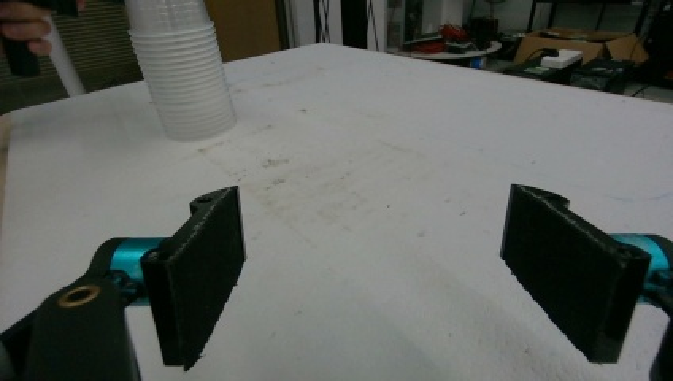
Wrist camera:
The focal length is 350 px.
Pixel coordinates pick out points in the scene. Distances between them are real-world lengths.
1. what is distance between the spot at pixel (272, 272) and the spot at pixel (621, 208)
approx 20.3 centimetres
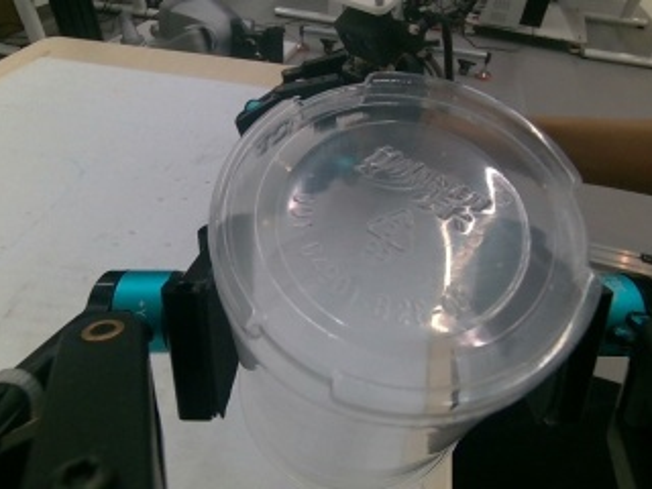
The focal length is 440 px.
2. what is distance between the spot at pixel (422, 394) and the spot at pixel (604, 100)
approx 261.1 centimetres
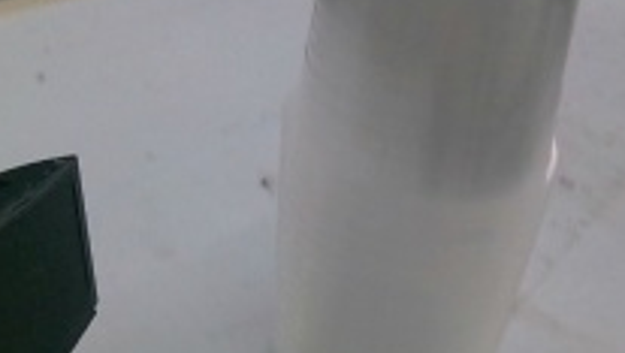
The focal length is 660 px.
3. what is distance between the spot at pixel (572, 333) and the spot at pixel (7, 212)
approx 21.5 centimetres
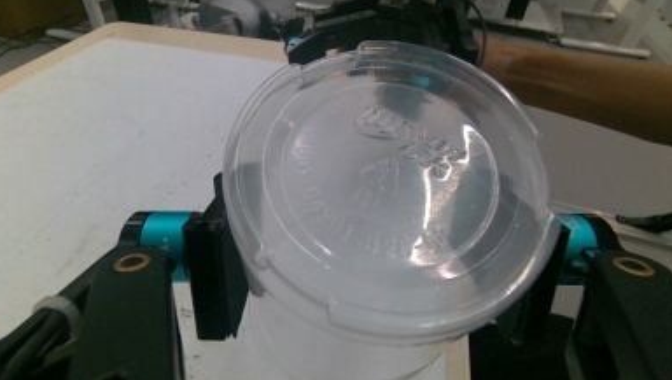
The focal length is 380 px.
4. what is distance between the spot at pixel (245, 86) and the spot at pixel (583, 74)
approx 35.4 centimetres
